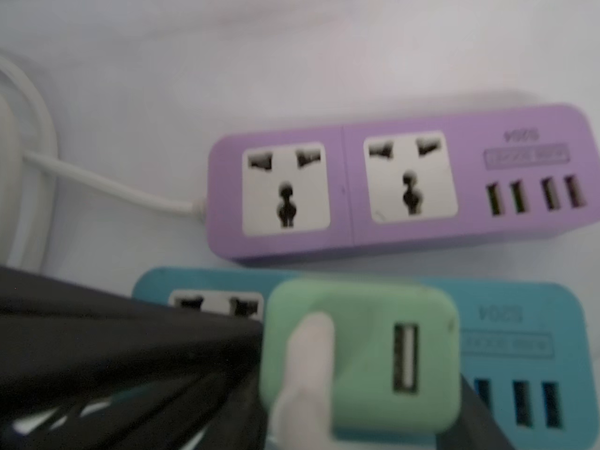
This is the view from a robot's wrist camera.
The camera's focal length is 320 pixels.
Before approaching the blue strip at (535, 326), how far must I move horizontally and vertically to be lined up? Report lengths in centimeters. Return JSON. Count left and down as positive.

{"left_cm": -6.6, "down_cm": -0.5}

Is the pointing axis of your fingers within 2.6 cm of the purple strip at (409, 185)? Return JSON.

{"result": false}

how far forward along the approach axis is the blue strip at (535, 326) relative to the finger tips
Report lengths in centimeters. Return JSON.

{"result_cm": 1.8}

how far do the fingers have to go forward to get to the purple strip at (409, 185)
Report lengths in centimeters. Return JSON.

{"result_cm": 5.7}

